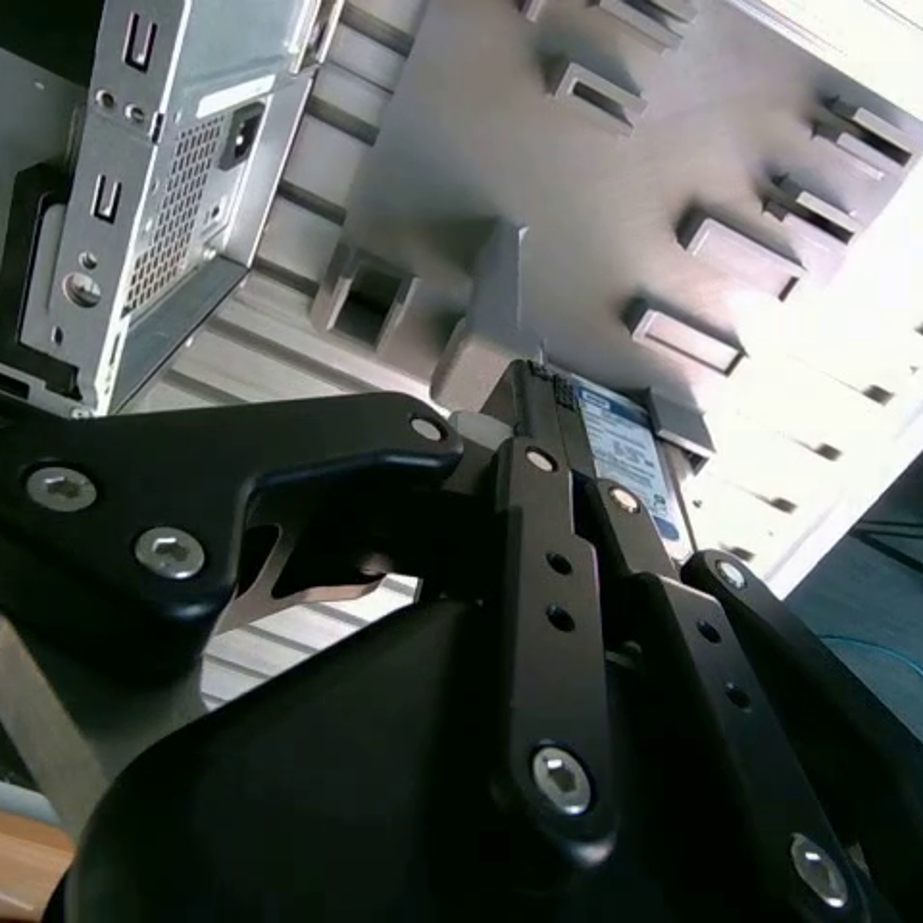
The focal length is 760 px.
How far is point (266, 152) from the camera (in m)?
0.332
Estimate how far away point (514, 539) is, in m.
0.096
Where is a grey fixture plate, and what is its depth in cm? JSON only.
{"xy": [481, 143], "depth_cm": 33.3}
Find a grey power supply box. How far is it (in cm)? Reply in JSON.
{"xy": [75, 158], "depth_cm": 19.4}
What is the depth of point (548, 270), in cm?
36.1
